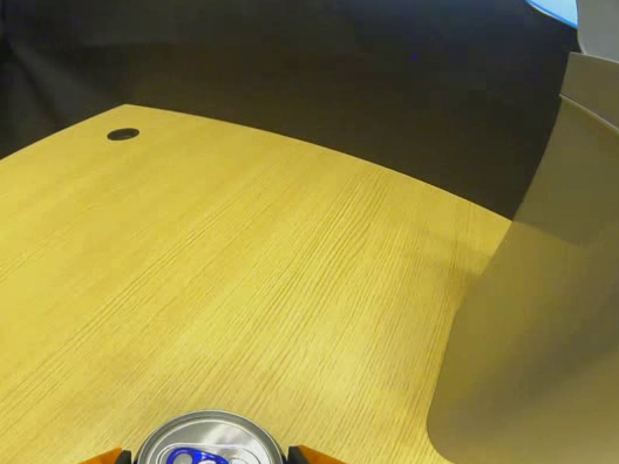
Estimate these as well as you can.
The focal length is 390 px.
Can you tell how far the pale wooden desktop at [157, 277] is from the camera? A rough figure will do. Write numbers in words.
three hundred six millimetres

So how far away from us is the spot at [209, 461] in this picture? A rough figure will do. Write numbers in words.
ninety-nine millimetres

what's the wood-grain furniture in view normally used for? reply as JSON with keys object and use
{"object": "table", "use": "holding things up on a flat surface for work or other tasks"}

Work out how far the surface at [239, 384] is from the camera's viewpoint. A rough figure will do. Write numbers in words.
two hundred thirty-seven millimetres

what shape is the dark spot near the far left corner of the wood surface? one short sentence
It looks like an oval.

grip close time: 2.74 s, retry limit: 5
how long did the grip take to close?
2.74 s

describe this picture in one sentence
A mostly bare yellowish wood-grain table against a dark background, with a round silver-rimmed object with a blue marking at the bottom edge and a large smooth tan object on the right.

